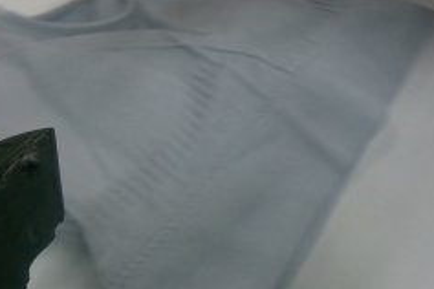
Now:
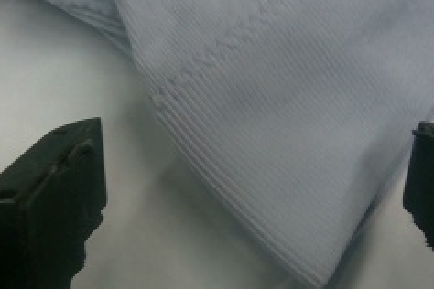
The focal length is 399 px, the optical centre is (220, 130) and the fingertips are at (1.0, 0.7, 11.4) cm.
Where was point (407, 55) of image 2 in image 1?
[266, 229]
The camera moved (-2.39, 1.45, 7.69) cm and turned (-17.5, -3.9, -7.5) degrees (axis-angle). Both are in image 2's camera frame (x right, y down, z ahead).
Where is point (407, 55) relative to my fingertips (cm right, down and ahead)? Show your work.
Match in image 1: (266, 229)
Lens distortion: small
Without the rotation = (266, 229) rotated by (17.5, 3.9, 7.5) degrees = (287, 113)
Disparity in x = 287 - 407 = -120 px
Pixels from centre = 287 - 220 = 67 px
Depth = (focal length * move right - pixels from centre * move ahead) / disparity = (399 * (-2.39) - 67 * 7.69) / (-120) = (-953.61 - 515.23) / (-120) = -1468.84 / (-120) = 12.2 cm
Right of the camera = (x - centre x) * depth / focal length = (407 - 220) * 12.2 / 399 = 5.7 cm
Down from the camera = (y - centre y) * depth / focal length = (55 - 130) * 12.2 / 399 = -2.3 cm
From the fingertips = (right, down, depth) - fingertips = (5.7, -2.3, 12.2) - (1.0, 0.7, 11.4) = (4.7, -3.0, 0.8) cm
Between the fingers? no
